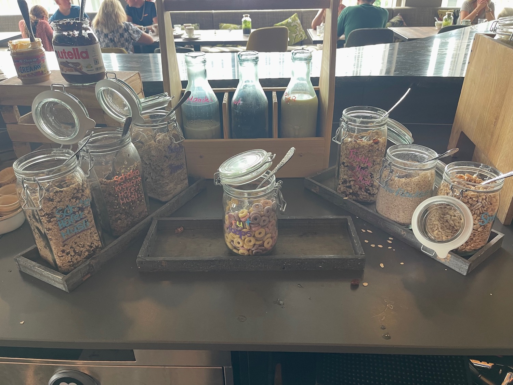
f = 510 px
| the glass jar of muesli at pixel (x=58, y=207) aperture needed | 11.9 cm |
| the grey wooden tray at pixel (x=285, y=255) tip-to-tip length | 41.7 cm |
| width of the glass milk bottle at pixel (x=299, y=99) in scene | 8.1 cm |
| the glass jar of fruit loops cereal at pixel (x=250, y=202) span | 18.6 cm |
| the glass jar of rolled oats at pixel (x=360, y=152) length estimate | 20.0 cm |
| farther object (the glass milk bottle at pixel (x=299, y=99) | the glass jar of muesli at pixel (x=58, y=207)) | the glass milk bottle |
